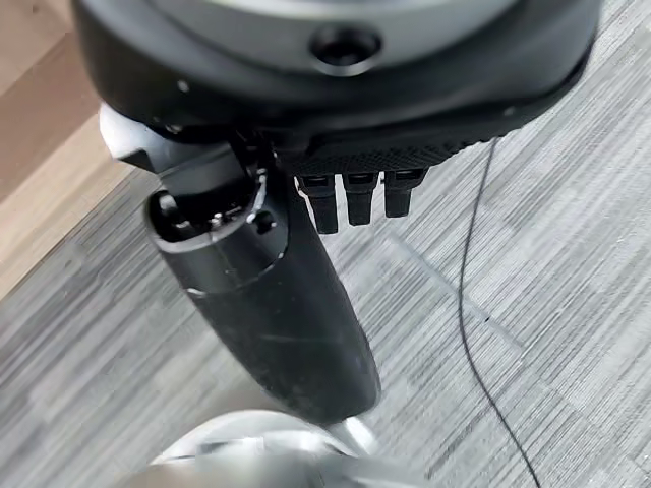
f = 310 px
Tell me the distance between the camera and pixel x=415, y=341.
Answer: 0.536 m.
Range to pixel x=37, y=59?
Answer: 0.634 m.
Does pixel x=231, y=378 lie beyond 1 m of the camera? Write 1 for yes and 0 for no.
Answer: 0
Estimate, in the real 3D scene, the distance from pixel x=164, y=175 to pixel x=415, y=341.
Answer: 0.537 m.
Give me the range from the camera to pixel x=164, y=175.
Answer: 0.063 m.
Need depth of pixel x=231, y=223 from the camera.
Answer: 0.064 m.
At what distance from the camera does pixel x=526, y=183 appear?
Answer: 0.555 m.
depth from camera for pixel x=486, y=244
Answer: 0.547 m.
